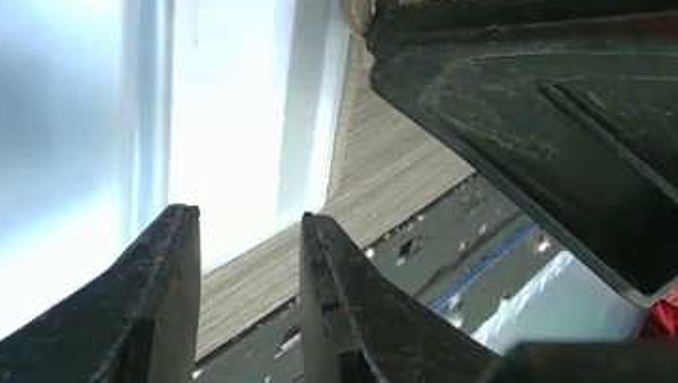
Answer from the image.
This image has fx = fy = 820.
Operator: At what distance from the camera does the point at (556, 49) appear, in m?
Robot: The depth is 0.173 m.
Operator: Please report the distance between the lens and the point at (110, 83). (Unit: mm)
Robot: Looks like 157 mm.
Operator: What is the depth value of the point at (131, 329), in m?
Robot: I'd estimate 0.085 m.
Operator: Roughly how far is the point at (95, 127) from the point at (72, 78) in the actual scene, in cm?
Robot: 1.4 cm
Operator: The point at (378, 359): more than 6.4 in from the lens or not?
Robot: No.
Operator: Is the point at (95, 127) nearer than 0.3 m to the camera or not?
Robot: Yes.
